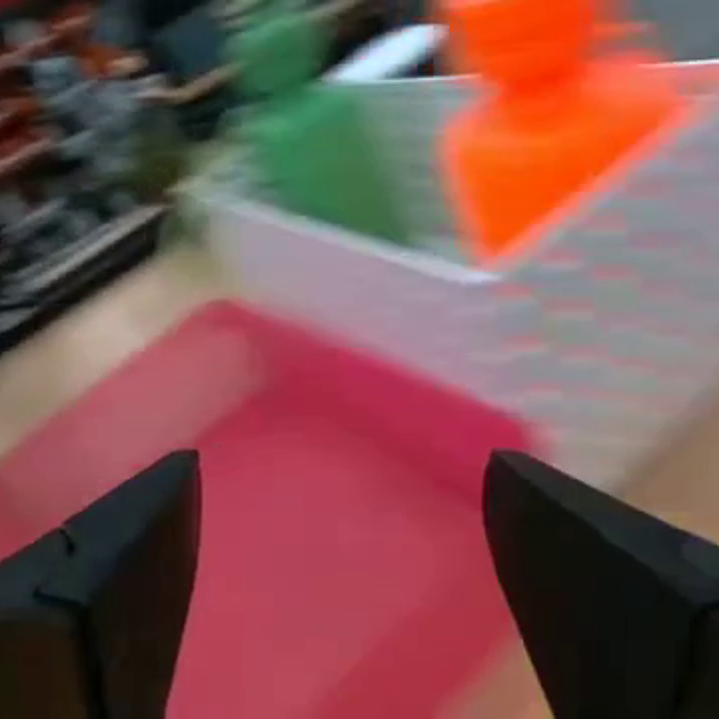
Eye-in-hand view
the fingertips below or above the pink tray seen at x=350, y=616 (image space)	above
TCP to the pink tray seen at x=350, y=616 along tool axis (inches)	4.9
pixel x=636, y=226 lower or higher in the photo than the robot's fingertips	higher
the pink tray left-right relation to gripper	right
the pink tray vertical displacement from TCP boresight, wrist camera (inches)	down by 5.7
